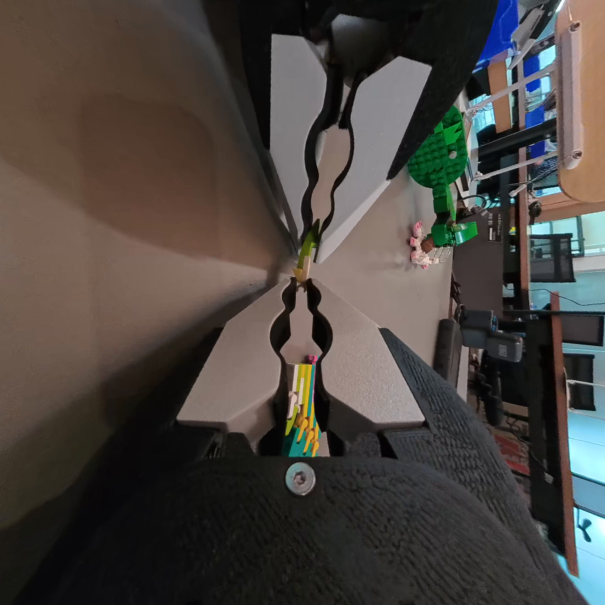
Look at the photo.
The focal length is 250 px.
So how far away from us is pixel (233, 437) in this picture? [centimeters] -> 6.0 cm.
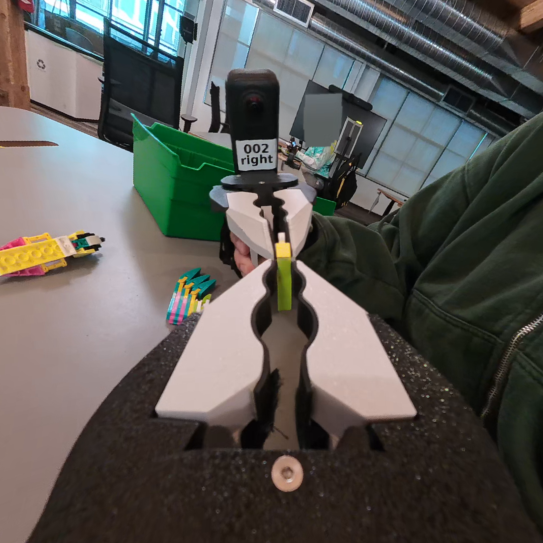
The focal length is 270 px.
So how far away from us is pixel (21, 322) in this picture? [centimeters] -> 17.9 cm.
